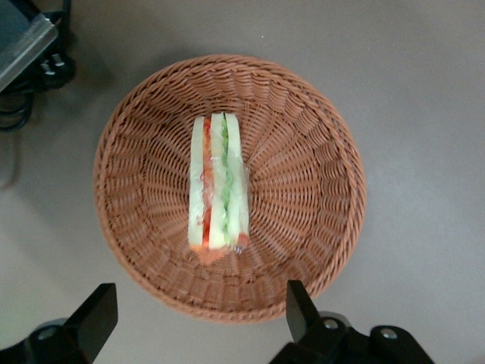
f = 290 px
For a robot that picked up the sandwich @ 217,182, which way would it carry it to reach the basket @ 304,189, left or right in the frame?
right

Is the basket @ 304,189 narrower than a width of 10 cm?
No

